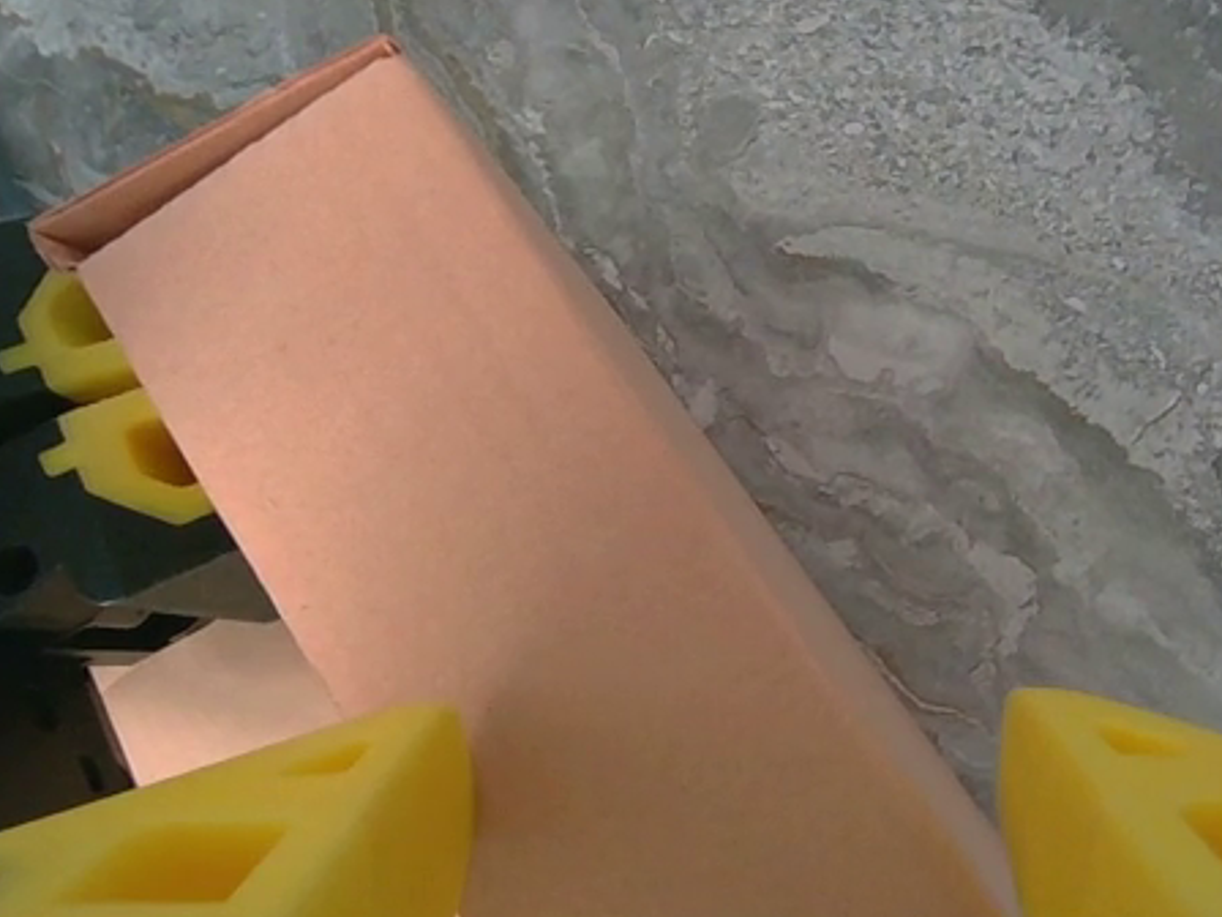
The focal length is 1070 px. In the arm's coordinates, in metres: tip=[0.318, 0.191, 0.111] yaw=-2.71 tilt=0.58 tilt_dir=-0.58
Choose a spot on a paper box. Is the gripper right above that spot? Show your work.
Paper box: pixel (478, 506)
Where the gripper would land: (733, 745)
Error right in the picture ≈ -0.021 m
Error up in the picture ≈ 0.022 m
Picture right, in the arm's axes = (cos(yaw), sin(yaw)) = (cos(-2.71), sin(-2.71)) = (-0.908, -0.418)
Picture up, in the arm's axes = (-sin(yaw), cos(yaw)) = (0.418, -0.908)
Move = error right * picture right + error up * picture up = -0.021 * (-0.908, -0.418) + 0.022 * (0.418, -0.908) = (0.028, -0.011) m
New position = tip + move = (0.318, 0.191) + (0.028, -0.011) = (0.346, 0.180) m
Length of the move = sqrt(0.028^2 + (-0.011)^2) = 0.030 m
Lined up (within 0.02 m)? 0.030 >= 0.02, so no
